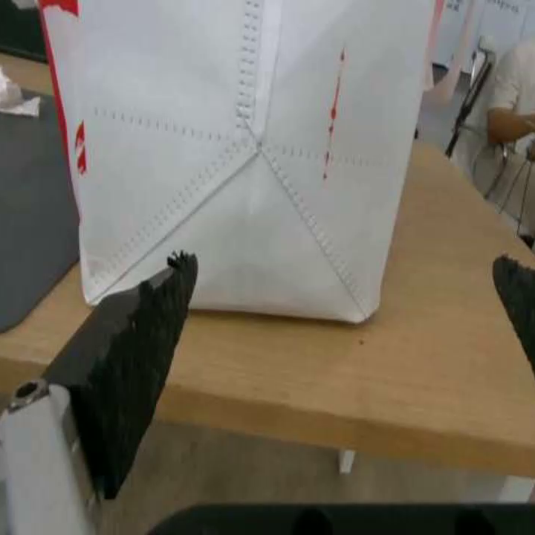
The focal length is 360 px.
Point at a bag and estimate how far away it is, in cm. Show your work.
Pixel: (257, 149)
Endpoints: (69, 161), (409, 161)
Apparent size = 409 - 69 = 340 px
True size ~ 21.1 cm
Distance = focal length * true size / apparent size = 360 * 21.1 / 340 = 22.3 cm
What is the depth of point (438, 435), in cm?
22.7
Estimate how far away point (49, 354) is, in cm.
20.9
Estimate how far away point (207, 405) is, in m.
0.213
